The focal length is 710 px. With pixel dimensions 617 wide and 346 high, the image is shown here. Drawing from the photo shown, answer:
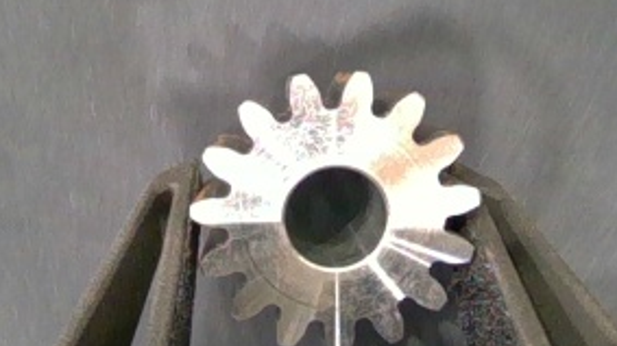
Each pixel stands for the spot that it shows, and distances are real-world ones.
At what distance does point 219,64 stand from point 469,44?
0.048 meters

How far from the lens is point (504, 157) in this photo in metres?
0.142

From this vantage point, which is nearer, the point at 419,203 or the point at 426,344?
the point at 419,203

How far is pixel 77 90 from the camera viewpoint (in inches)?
5.39

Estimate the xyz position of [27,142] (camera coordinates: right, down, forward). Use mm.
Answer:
(-56, -6, 137)

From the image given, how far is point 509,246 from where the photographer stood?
104mm

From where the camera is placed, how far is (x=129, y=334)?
90 millimetres

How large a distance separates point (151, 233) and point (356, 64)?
5.7 cm

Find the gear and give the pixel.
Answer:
[325, 220]

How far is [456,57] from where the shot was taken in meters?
0.140

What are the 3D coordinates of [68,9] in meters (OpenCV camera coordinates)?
(-0.046, -0.032, 0.135)

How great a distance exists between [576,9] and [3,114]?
11.3 cm

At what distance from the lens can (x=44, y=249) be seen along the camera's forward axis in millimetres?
139

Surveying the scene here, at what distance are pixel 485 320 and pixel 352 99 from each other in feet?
0.124

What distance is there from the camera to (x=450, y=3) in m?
0.139

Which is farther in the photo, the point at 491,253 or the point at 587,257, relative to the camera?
the point at 587,257

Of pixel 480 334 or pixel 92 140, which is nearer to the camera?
pixel 480 334

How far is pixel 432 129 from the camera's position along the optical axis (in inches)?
5.50
